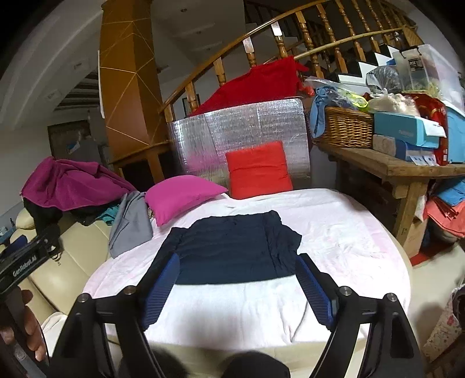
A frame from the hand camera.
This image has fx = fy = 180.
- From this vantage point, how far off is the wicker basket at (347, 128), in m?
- Close to 0.715 metres.
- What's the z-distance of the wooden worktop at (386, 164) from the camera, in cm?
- About 44.6 centimetres.
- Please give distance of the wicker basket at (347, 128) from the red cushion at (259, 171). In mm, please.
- That's roughly 624 millimetres.
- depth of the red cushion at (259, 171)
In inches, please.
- Close to 45.3 inches.
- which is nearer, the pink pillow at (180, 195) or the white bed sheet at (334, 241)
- The white bed sheet, I think.
